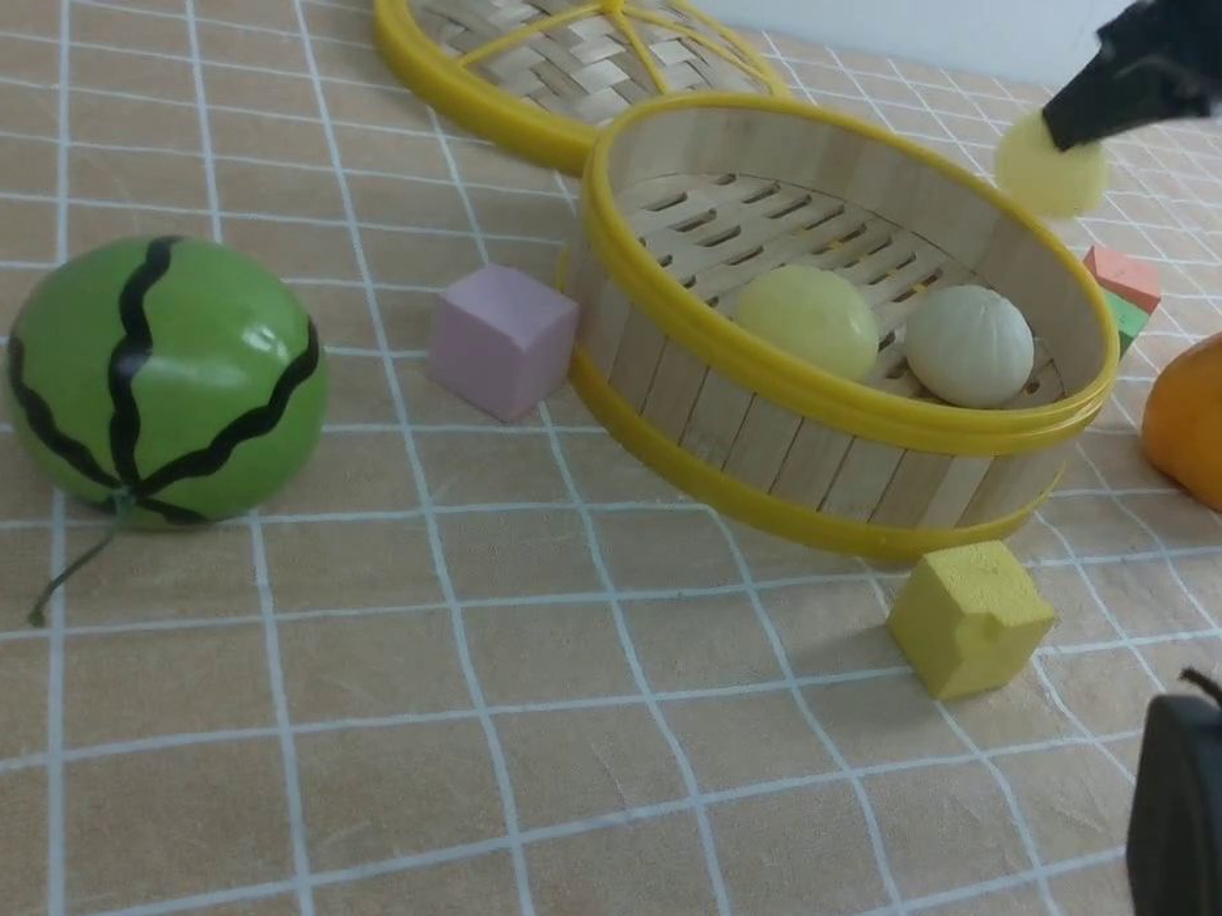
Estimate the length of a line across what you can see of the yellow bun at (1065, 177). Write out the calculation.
Real size ≈ 5.5 cm
Edge pixels: (1000, 145), (1103, 196)
Size in pixels = √((1103 − 1000)² + (196 − 145)²) = 115 px
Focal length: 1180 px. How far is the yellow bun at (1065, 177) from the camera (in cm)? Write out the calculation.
Distance = focal length × real size ÷ size in pixels = 1180 × 5.5 ÷ 115 = 56.4 cm
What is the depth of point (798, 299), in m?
0.418
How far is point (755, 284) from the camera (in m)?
0.426
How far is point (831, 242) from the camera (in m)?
0.531
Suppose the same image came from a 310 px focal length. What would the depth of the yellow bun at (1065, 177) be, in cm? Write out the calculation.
Distance = focal length × real size ÷ size in pixels = 310 × 5.5 ÷ 115 = 14.8 cm
